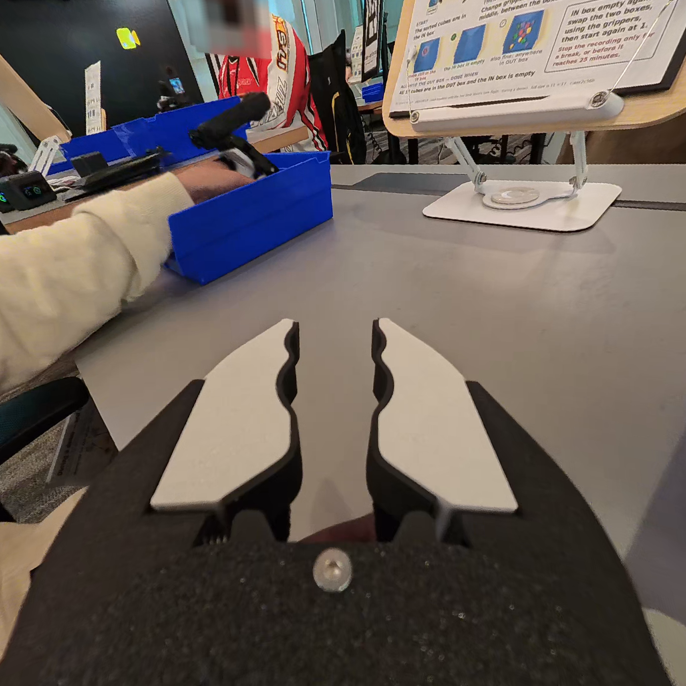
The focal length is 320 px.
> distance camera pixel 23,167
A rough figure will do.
1.08 m.
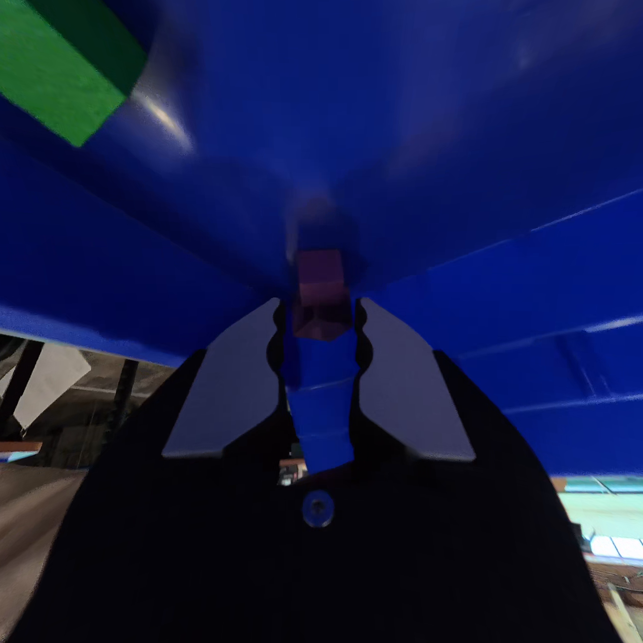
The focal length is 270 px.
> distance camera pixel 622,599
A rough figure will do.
4.21 m.
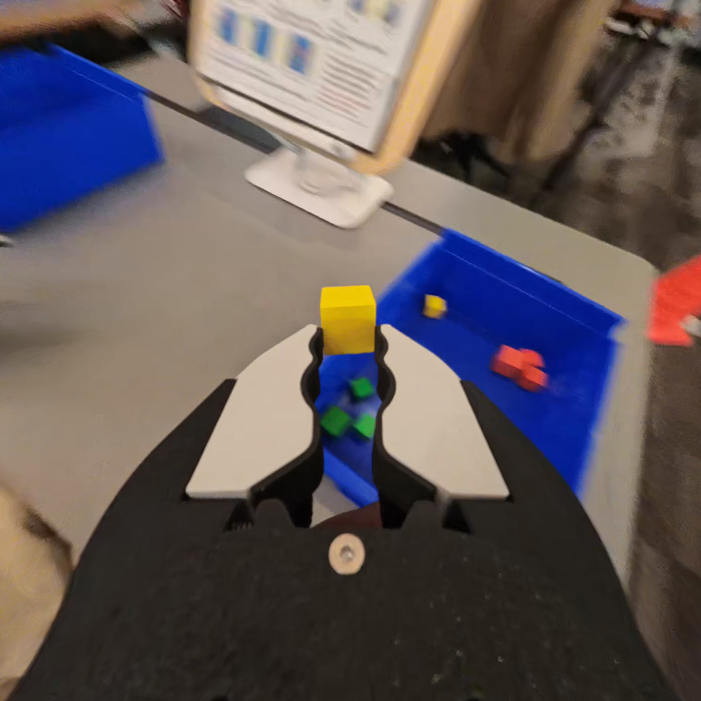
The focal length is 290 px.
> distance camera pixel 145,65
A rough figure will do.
0.71 m.
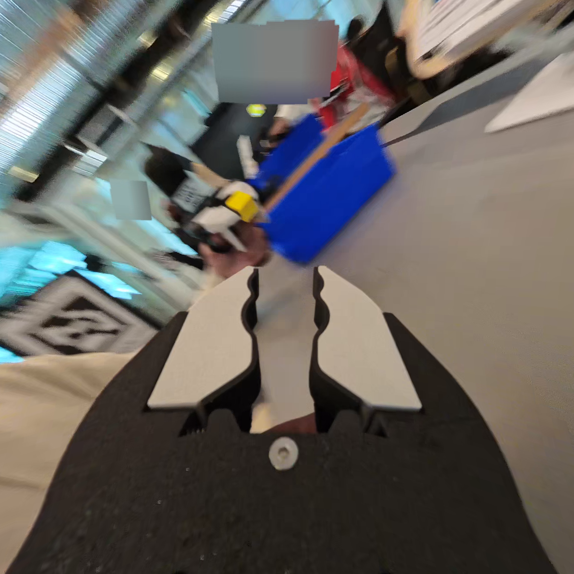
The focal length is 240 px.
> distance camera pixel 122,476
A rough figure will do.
0.05 m.
